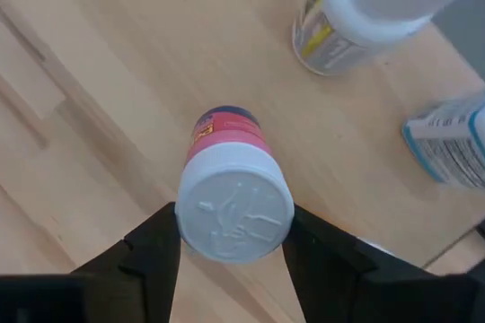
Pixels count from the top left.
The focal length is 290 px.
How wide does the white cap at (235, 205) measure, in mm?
That'd be about 36 millimeters.
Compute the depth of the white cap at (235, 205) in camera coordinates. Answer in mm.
It's 88 millimeters away.
